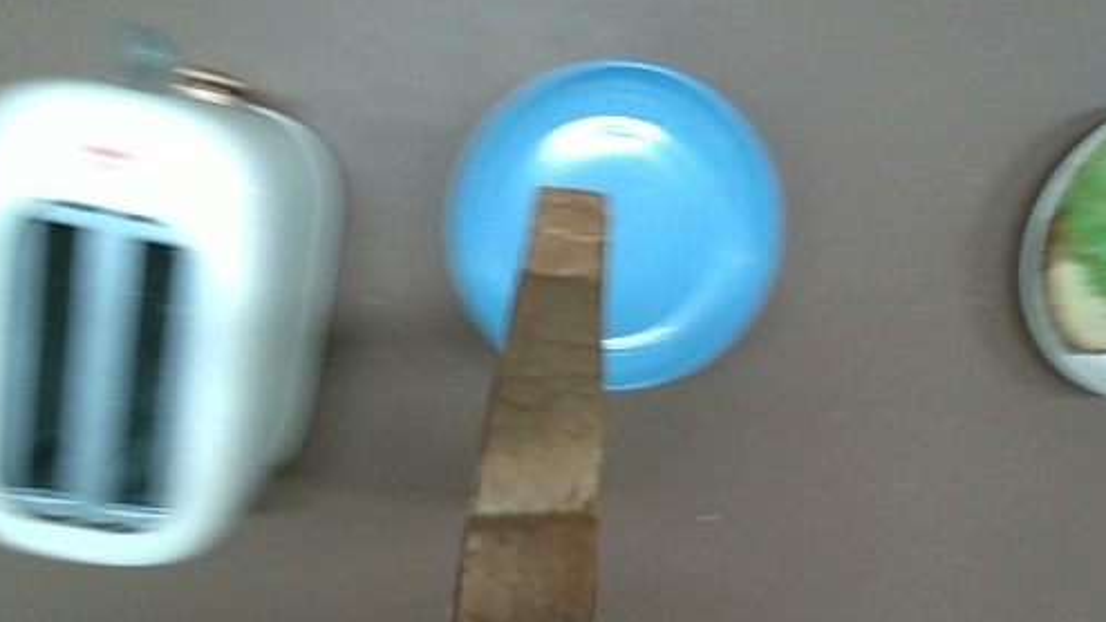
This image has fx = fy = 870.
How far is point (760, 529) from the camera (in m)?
0.61
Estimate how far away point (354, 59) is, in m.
0.51
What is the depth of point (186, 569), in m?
0.59
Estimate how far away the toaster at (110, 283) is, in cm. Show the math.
Physical size ≈ 21.9 cm
Edge pixels: (65, 557), (143, 89)
Size in the image = √((143 - 65)² + (557 - 89)²) = 474 px
Distance = focal length · physical size / size in the image = 870 · 21.9 / 474 = 40.2 cm
